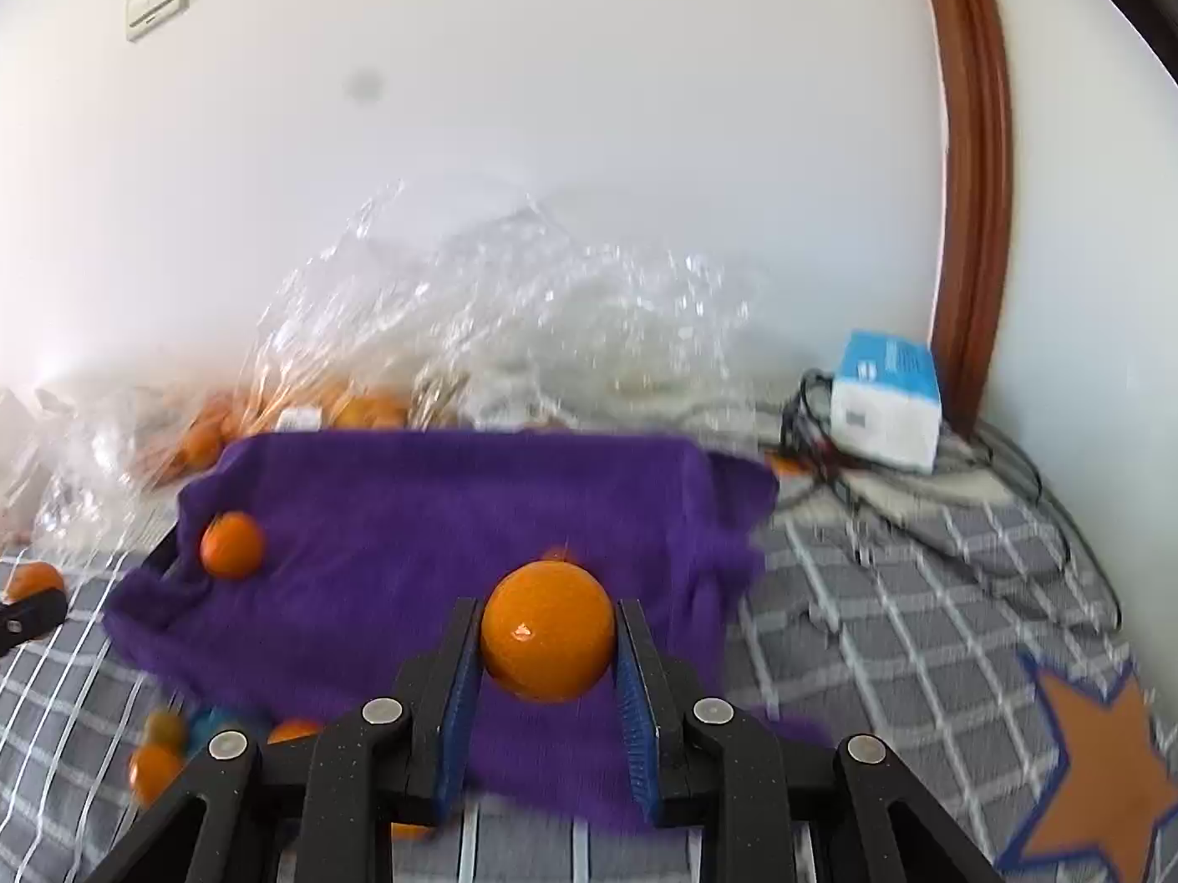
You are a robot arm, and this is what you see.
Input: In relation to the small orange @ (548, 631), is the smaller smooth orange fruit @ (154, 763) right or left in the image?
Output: left
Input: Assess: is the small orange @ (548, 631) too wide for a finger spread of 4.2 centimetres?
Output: no
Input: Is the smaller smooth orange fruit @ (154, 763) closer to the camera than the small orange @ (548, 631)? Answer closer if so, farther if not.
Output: farther
